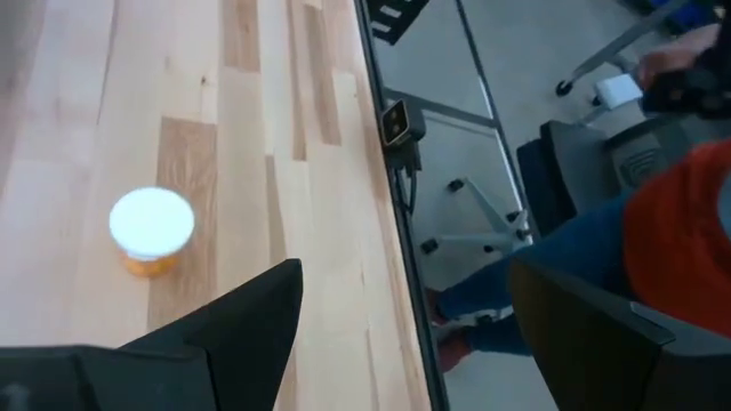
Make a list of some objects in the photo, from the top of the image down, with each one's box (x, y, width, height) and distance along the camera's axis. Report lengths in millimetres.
1. black control box: [381, 99, 45, 51]; 416 mm
2. black office chair: [517, 115, 204, 120]; 1213 mm
3. orange pill bottle: [109, 187, 85, 90]; 226 mm

